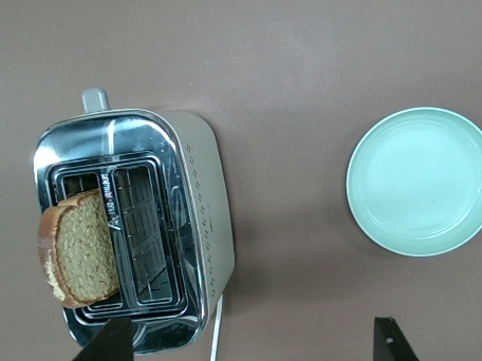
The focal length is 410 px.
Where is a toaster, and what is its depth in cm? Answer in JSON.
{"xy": [153, 167], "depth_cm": 39.1}
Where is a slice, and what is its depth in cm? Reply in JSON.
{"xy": [73, 235], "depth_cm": 37.8}
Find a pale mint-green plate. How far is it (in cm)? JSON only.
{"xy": [423, 172], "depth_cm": 55.2}
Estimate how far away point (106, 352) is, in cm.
12.8
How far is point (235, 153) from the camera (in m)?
0.567
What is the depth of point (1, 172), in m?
0.590
